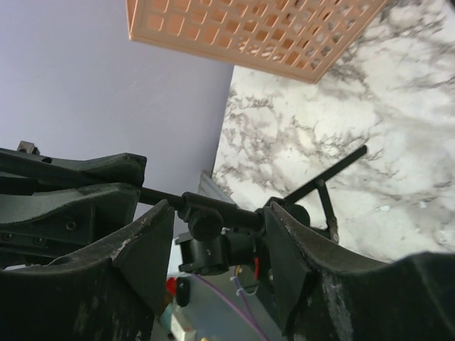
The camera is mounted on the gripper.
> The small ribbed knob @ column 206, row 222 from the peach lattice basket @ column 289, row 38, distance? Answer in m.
~0.277 metres
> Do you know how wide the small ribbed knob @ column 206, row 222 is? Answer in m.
Close to 0.021 metres.
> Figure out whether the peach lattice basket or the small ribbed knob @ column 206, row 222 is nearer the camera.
Going with the small ribbed knob.
